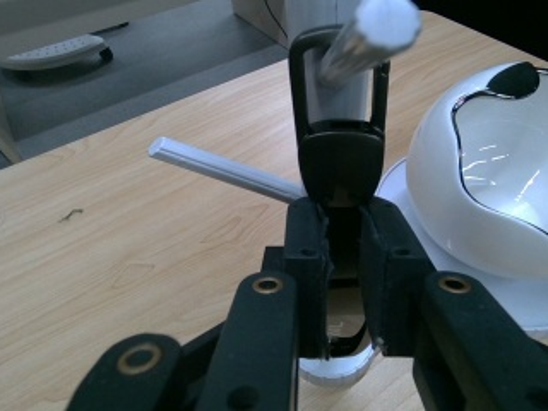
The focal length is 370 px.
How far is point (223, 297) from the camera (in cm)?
25.7
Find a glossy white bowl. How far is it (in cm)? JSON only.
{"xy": [526, 158], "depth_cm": 26.8}
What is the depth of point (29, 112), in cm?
150.7
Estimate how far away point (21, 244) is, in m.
0.29
